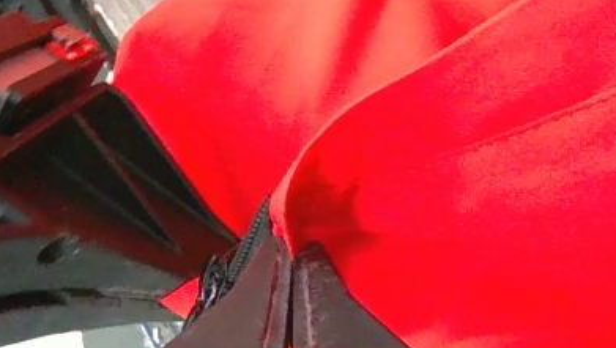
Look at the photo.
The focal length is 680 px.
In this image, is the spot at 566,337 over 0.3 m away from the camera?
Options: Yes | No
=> No
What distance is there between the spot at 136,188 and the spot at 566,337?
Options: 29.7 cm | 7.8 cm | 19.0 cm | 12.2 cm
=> 12.2 cm
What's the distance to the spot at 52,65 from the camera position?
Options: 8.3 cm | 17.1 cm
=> 17.1 cm
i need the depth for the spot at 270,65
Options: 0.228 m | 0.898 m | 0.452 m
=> 0.228 m
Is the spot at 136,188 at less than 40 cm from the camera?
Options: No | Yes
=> Yes
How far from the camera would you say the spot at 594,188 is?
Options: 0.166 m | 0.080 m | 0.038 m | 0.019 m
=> 0.166 m
